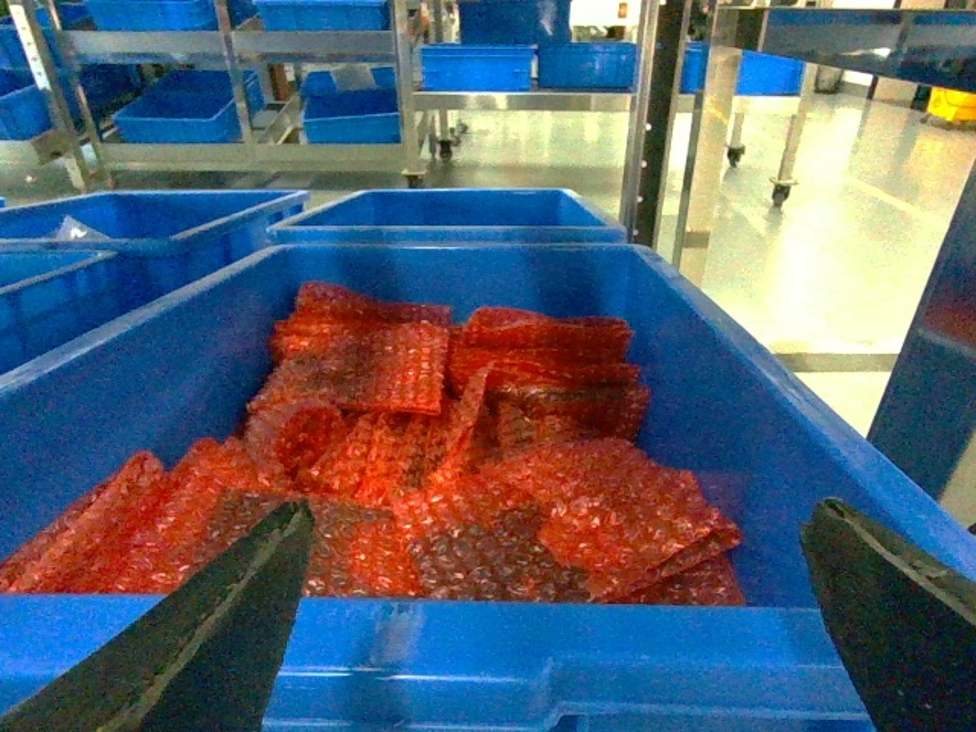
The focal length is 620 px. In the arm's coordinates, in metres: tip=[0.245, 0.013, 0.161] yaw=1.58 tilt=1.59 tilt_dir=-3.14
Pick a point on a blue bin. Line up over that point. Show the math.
Blue bin: pixel (502, 656)
Where the gripper would land: (543, 685)
Gap right in the image ~ -0.008 m
Gap up in the image ~ 0.005 m
Image right, in the arm's axes = (cos(yaw), sin(yaw)) = (cos(1.58), sin(1.58)) = (-0.009, 1.000)
Image up, in the arm's axes = (-sin(yaw), cos(yaw)) = (-1.000, -0.009)
Move = gap right * image right + gap up * image up = -0.008 * (-0.009, 1.000) + 0.005 * (-1.000, -0.009) = (-0.005, -0.008) m
Goal = tip + move = (0.245, 0.013) + (-0.005, -0.008) = (0.240, 0.005) m
Distance to move = sqrt((-0.005)**2 + (-0.008)**2) = 0.009 m
Lined up already (within 0.02 m)? 0.009 < 0.02, so yes
